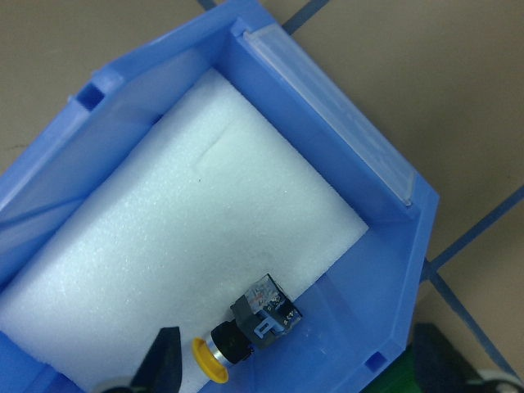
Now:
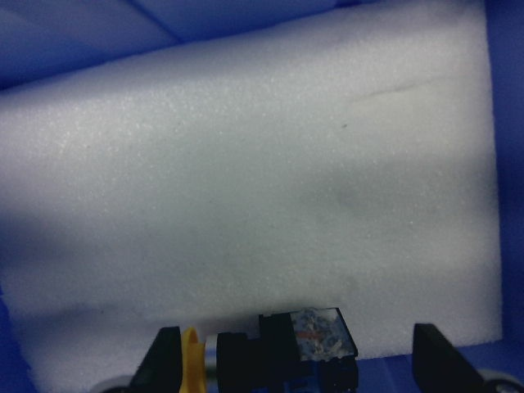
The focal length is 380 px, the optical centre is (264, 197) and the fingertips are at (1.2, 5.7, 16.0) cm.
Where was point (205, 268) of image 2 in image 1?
[184, 302]
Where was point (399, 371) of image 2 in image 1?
[324, 285]
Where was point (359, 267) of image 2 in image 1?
[264, 244]
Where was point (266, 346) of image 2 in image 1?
[237, 319]
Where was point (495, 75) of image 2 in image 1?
[255, 104]
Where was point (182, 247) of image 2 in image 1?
[164, 299]
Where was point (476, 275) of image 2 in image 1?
[327, 205]
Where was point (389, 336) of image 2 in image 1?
[308, 268]
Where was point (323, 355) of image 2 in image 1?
[264, 303]
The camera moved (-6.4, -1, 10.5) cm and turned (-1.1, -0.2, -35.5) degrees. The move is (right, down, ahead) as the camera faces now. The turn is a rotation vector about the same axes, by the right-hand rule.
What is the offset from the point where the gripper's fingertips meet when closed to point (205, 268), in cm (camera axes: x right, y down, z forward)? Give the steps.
In image 1: (184, 302)
Lens distortion: small
Without the rotation = (184, 302) rotated by (1.1, 0.2, 35.5) degrees = (142, 229)
Parallax in x = 142 - 205 = -63 px
Pixels from centre = 142 - 264 = -122 px
Depth = (focal length · move right - pixels from centre · move ahead) / parallax = (380 · (-6.4) - (-122) · 10.5) / (-63) = (-2432 - (-1281)) / (-63) = -1151 / (-63) = 18.3 cm
Right of the camera = (x - centre x) · depth / focal length = (205 - 264) · 18.3 / 380 = -2.8 cm
Down from the camera = (y - centre y) · depth / focal length = (268 - 197) · 18.3 / 380 = 3.4 cm
Offset = (right, down, depth) - fingertips = (-2.8, 3.4, 18.3) - (1.2, 5.7, 16.0) = (-4.0, -2.3, 2.3) cm
Would closing now pinch that exact spot? no
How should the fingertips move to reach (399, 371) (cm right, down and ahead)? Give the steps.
In image 1: (324, 285)
Lens distortion: small
Without the rotation = (324, 285) rotated by (1.1, 0.2, 35.5) degrees = (265, 297)
Parallax in x = 265 - 399 = -134 px
Pixels from centre = 265 - 264 = 1 px
Depth = (focal length · move right - pixels from centre · move ahead) / parallax = (380 · (-6.4) - 1 · 10.5) / (-134) = (-2432 - 10.5) / (-134) = -2442.5 / (-134) = 18.2 cm
Right of the camera = (x - centre x) · depth / focal length = (399 - 264) · 18.2 / 380 = 6.5 cm
Down from the camera = (y - centre y) · depth / focal length = (371 - 197) · 18.2 / 380 = 8.3 cm
Offset = (right, down, depth) - fingertips = (6.5, 8.3, 18.2) - (1.2, 5.7, 16.0) = (5.3, 2.6, 2.2) cm
Would closing now pinch that exact spot? no
